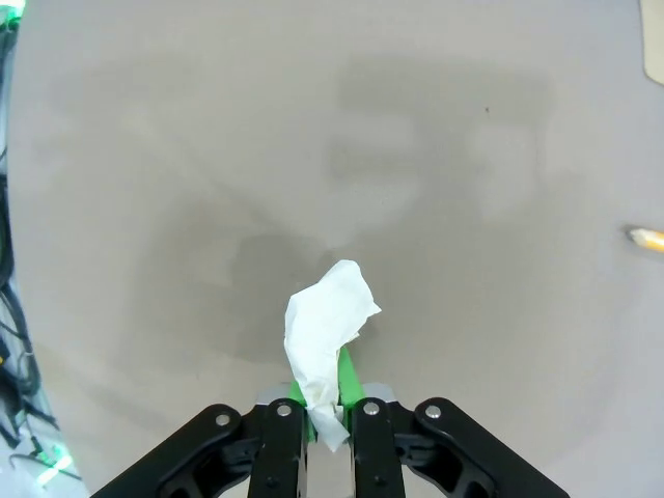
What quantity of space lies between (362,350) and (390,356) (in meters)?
0.012

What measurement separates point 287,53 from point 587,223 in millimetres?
137

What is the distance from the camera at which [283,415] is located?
9.6 cm

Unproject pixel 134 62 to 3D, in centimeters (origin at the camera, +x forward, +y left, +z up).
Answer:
(14.4, 9.4, 9.3)

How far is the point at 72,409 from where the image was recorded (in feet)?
0.719

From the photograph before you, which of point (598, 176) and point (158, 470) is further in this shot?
point (598, 176)

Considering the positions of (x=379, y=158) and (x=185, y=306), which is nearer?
(x=379, y=158)

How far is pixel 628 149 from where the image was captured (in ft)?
0.378

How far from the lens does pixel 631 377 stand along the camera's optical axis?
13.8cm

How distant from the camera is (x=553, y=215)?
0.424 feet

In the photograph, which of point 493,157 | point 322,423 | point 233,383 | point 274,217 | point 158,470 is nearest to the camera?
point 158,470

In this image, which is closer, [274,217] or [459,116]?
[459,116]

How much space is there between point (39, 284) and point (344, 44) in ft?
0.750

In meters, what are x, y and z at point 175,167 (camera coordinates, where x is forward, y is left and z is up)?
(0.153, 0.069, 0.040)

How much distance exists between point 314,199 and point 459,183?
56 mm

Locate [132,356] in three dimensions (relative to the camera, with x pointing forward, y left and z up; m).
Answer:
(0.188, 0.114, -0.055)

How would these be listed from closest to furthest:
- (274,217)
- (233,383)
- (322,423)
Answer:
(322,423) < (274,217) < (233,383)

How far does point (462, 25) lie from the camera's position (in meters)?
0.117

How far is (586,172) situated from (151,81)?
0.622ft

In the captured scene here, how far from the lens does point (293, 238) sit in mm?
152

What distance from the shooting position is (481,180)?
0.132 m

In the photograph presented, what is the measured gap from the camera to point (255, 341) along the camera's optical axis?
16.8cm

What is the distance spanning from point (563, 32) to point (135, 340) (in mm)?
251
